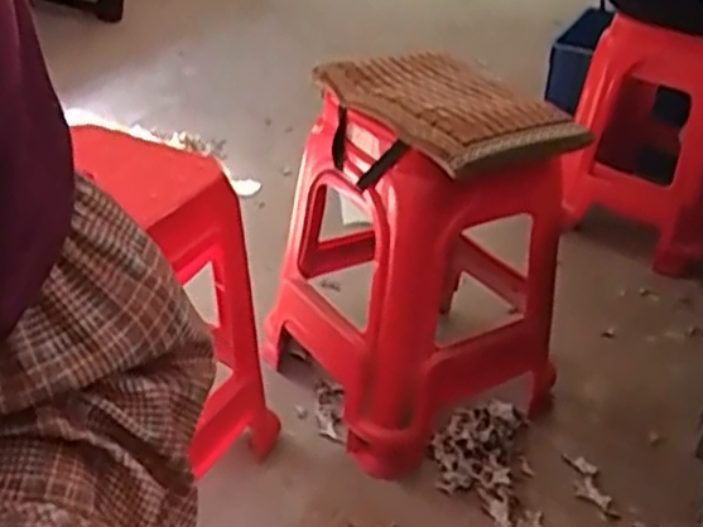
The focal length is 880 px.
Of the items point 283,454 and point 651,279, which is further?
point 651,279

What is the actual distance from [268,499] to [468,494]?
0.300 metres

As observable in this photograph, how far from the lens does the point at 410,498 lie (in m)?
1.306

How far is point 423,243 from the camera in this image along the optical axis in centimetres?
125.1

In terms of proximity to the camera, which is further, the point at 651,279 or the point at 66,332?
the point at 651,279

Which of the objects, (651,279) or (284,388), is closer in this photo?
(284,388)

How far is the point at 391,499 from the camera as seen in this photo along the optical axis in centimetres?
129.0

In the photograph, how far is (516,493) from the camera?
1.312 m

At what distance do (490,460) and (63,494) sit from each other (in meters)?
1.113

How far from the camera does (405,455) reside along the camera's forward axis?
1362 mm

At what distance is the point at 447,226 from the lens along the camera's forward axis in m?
1.206

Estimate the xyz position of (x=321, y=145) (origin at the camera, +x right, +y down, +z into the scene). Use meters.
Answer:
(-0.048, -0.186, 1.388)

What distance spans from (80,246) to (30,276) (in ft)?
0.085

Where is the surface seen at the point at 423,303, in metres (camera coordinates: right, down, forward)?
(0.105, 0.058, 1.284)

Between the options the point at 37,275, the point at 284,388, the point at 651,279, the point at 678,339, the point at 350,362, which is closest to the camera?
the point at 37,275

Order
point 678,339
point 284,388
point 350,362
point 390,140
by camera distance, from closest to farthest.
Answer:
1. point 390,140
2. point 350,362
3. point 284,388
4. point 678,339

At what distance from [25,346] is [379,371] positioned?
102.1 centimetres

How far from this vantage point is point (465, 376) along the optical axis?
1310 mm

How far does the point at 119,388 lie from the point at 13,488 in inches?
1.95

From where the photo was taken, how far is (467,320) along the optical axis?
5.525 ft

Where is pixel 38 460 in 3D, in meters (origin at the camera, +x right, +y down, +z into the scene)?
(-0.109, 0.069, 0.303)

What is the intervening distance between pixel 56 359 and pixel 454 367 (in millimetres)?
1031

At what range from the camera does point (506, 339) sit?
1357mm
